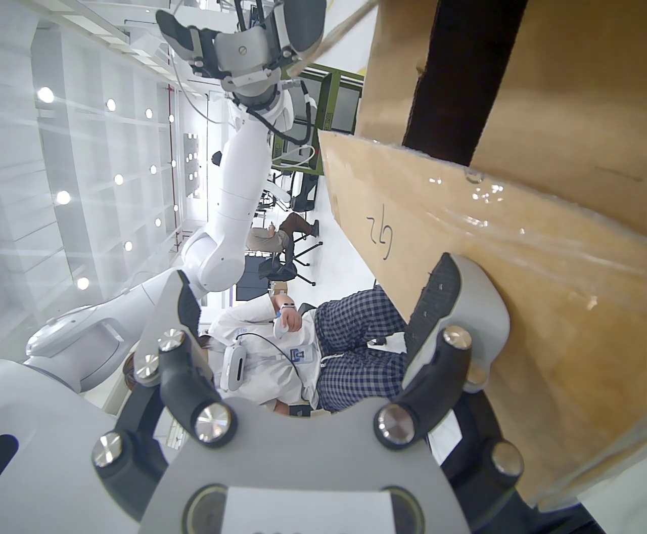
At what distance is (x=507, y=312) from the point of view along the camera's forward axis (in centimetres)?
7.5

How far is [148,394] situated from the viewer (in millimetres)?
71

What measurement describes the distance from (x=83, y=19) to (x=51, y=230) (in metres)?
3.246

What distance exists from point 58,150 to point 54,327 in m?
5.026

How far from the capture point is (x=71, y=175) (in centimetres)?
371.5

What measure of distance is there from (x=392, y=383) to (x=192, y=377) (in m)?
0.776

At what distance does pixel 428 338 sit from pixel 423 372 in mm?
13

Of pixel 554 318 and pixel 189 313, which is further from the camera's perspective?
pixel 189 313

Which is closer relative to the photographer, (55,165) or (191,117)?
(55,165)

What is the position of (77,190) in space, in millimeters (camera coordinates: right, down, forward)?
(-4034, -1133, 3836)

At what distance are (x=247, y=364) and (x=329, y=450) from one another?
874 mm

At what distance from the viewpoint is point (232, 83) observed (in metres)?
0.261

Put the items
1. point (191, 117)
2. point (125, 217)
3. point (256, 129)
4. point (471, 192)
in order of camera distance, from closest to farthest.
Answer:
point (471, 192) < point (256, 129) < point (125, 217) < point (191, 117)

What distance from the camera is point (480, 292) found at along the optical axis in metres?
0.077

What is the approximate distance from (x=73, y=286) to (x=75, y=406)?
555.5 cm

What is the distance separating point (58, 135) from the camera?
3.374 meters

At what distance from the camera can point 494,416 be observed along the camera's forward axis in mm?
68

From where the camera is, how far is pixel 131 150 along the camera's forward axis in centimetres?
483.7

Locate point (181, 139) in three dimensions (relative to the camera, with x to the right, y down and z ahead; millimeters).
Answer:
(-3390, -2965, 5945)

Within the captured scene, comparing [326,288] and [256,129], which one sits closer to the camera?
[256,129]

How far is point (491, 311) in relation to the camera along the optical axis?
0.245 ft

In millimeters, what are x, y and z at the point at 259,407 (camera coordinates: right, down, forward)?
(-15, 39, 61)

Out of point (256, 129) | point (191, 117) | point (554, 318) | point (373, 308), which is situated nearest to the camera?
point (554, 318)
